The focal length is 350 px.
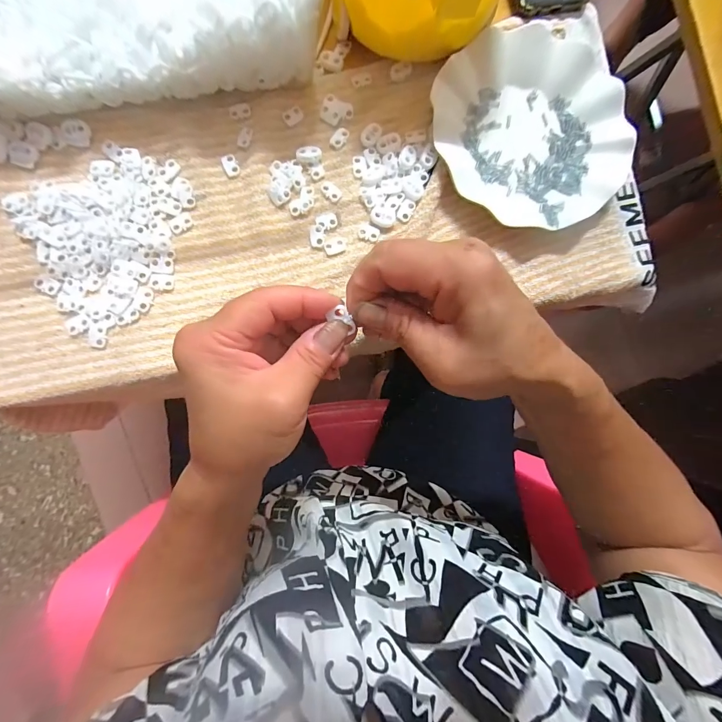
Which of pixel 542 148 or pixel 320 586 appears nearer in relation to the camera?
pixel 320 586

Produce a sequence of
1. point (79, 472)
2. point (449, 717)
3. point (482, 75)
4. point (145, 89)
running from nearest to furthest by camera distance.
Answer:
1. point (449, 717)
2. point (145, 89)
3. point (482, 75)
4. point (79, 472)

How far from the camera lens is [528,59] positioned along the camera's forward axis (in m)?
0.328

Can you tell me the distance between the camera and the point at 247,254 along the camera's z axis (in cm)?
30.4

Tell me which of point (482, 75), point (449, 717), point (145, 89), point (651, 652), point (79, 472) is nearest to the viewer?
point (449, 717)

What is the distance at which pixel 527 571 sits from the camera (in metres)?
0.210

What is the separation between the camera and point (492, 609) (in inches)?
7.06

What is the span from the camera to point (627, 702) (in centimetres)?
15.0

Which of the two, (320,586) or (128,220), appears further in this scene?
(128,220)

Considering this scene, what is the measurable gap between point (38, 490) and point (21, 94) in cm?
78.7

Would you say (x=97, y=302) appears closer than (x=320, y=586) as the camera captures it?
No

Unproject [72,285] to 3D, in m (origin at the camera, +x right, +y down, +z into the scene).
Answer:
(-0.234, -0.061, 0.285)

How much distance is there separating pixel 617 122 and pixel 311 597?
18.20 inches

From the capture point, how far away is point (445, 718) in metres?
0.155

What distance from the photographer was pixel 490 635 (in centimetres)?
17.0

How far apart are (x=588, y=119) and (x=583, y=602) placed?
0.409 metres

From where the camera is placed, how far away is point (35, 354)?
28.2 cm

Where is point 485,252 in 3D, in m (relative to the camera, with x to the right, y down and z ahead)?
(0.053, -0.046, 0.150)

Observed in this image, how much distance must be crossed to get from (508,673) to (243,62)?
415 mm

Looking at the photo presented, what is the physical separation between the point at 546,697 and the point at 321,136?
0.399m

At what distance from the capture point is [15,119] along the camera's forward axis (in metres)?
0.279

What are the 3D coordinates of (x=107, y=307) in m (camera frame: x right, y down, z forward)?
(-0.206, -0.043, 0.285)

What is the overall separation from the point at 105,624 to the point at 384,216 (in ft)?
1.200
